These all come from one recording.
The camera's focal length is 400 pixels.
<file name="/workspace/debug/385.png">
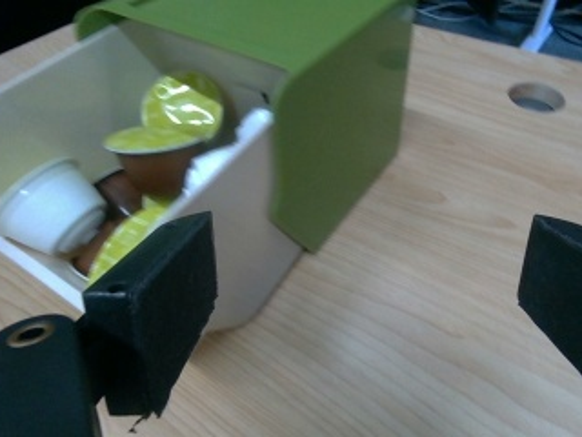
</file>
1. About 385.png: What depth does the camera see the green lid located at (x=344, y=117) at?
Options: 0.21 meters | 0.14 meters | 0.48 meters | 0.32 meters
0.21 meters
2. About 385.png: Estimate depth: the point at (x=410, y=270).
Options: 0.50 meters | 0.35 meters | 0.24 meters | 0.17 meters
0.24 meters
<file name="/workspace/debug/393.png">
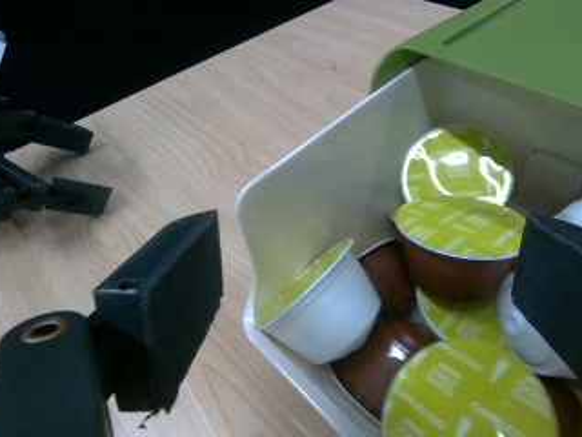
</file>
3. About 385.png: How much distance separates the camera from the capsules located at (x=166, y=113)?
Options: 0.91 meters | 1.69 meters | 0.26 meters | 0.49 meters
0.26 meters
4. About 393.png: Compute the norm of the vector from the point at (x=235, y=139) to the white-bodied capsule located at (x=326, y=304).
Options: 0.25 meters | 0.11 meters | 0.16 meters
0.25 meters
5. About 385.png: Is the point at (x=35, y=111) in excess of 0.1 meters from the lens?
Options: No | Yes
Yes
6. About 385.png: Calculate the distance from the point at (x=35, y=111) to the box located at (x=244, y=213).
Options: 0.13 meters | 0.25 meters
0.13 meters
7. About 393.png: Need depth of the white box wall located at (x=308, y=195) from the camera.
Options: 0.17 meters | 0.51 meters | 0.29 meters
0.17 meters
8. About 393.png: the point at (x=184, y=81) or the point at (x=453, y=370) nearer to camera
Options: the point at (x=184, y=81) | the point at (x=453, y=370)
the point at (x=453, y=370)
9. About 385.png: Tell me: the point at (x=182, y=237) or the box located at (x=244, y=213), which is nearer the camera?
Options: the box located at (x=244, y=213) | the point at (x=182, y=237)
the point at (x=182, y=237)
